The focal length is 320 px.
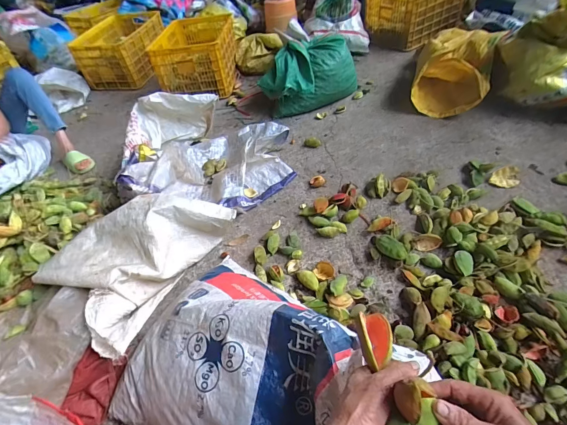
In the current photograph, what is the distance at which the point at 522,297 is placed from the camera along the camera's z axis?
84.8 centimetres

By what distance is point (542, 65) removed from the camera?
4.474ft

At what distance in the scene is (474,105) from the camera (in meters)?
1.464

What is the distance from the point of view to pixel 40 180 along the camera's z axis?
4.880 ft

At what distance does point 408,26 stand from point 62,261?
2338 millimetres

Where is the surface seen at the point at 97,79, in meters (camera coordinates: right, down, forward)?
(-1.314, -0.945, 2.300)

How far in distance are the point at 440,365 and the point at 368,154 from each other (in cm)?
91.6

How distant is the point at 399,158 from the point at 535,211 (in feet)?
1.686

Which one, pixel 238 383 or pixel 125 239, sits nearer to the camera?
pixel 238 383

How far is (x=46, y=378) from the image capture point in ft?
2.498

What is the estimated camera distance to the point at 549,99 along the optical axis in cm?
141.8

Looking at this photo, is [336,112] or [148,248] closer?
[148,248]

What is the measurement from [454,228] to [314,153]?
0.694m

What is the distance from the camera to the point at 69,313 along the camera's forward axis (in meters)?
0.837

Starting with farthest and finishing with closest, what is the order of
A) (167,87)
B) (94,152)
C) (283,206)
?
(167,87), (94,152), (283,206)

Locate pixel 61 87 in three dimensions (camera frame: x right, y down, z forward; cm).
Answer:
(-152.6, -86.1, 222.9)

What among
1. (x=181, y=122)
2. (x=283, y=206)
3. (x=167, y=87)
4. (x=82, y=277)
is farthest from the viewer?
(x=167, y=87)

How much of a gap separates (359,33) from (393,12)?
10.38 inches

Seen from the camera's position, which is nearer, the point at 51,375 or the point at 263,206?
the point at 51,375

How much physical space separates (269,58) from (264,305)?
1924mm

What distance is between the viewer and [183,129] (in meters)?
1.561

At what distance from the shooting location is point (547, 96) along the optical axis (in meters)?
1.415

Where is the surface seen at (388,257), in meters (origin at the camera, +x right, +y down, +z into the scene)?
(0.323, 0.138, 1.000)
